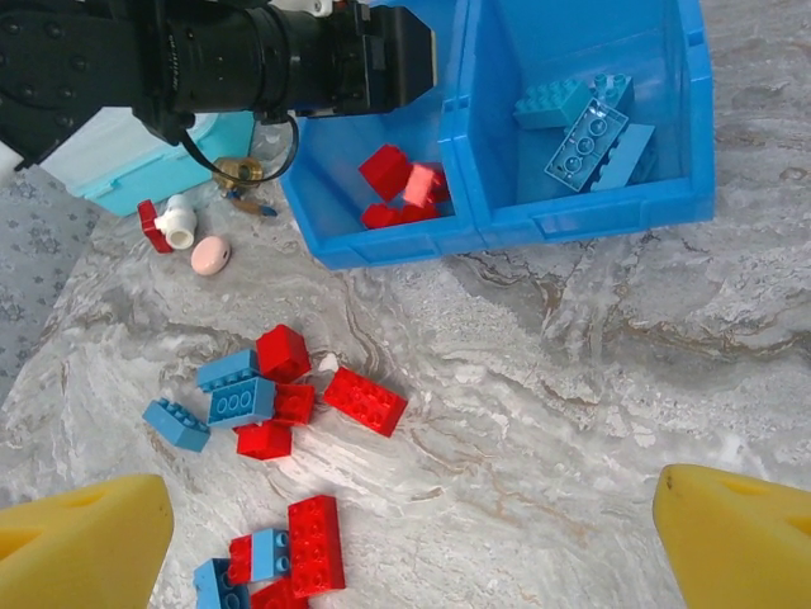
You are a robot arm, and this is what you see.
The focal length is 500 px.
If you flipped this picture across its vertical axis, on which side of the red lego seen at [317, 558] would the blue brick seen at [172, 421] be: right or left? right
If the photo were rotated a quarter turn clockwise, would the blue brick seen at [172, 421] end up nearer the bottom or top? top
